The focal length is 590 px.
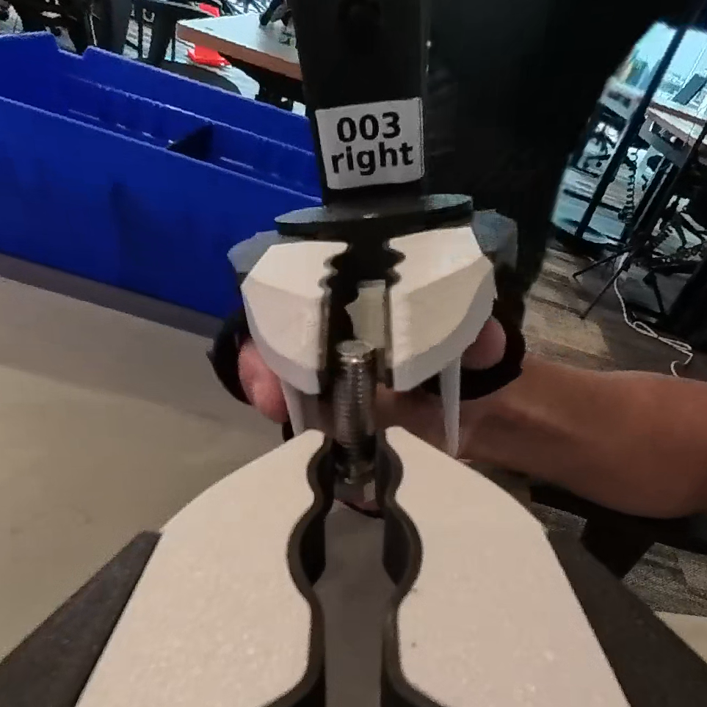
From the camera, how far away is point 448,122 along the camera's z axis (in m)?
0.546

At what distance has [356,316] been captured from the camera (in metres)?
0.148

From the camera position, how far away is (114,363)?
0.364m

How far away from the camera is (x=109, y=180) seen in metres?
0.398

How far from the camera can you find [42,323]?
1.247 ft

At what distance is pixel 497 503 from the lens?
98 mm

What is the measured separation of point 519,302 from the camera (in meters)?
0.243

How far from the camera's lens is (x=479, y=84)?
0.636 meters

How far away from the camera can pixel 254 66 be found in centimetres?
175.8
